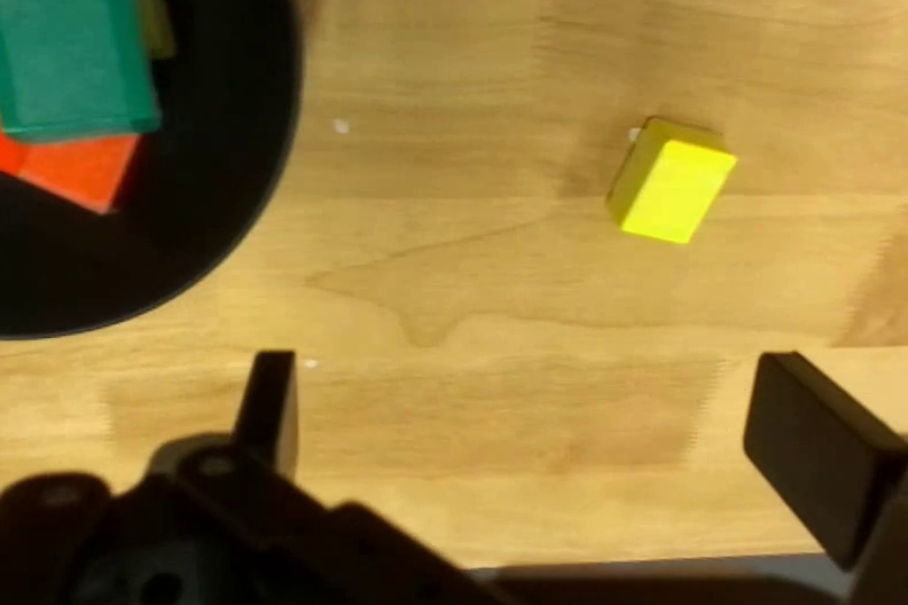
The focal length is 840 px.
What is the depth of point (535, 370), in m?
0.367
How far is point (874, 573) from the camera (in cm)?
8.7
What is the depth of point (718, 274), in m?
0.343
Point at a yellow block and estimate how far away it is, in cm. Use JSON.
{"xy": [680, 162], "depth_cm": 28.8}
